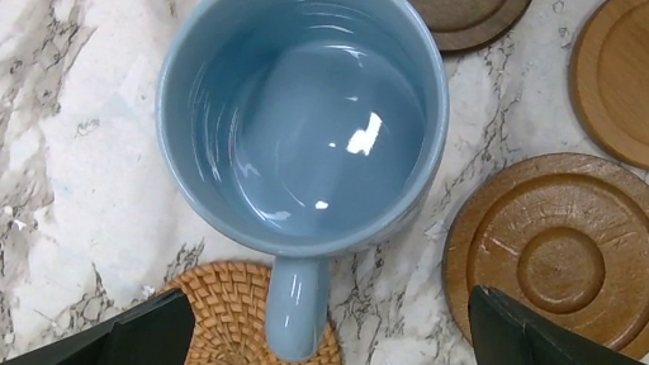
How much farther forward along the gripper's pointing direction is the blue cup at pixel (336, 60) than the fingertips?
0.093 m
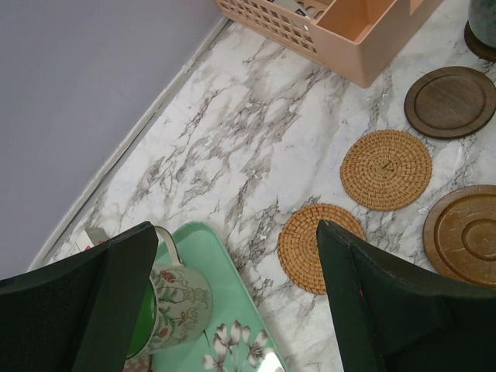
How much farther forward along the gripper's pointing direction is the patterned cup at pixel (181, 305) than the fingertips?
0.040 m
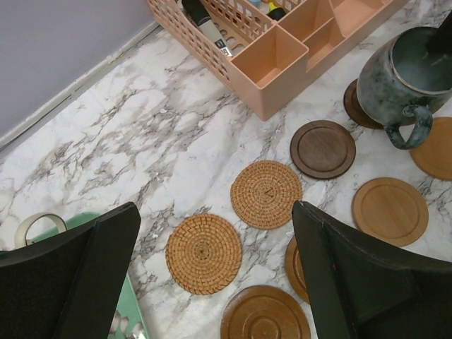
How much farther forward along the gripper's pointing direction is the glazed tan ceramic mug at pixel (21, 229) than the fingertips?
0.081 m
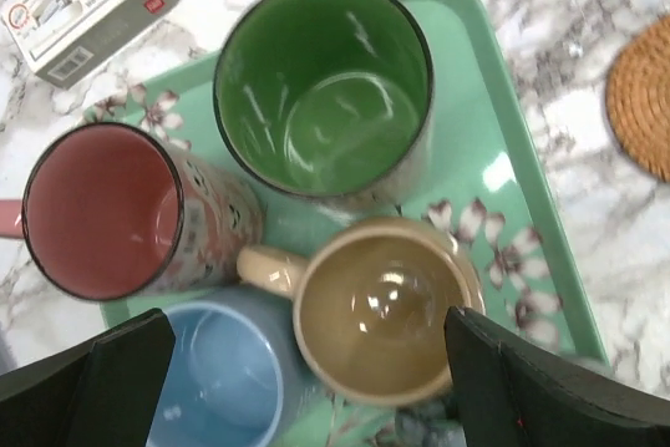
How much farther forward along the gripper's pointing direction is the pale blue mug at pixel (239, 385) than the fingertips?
0.065 m
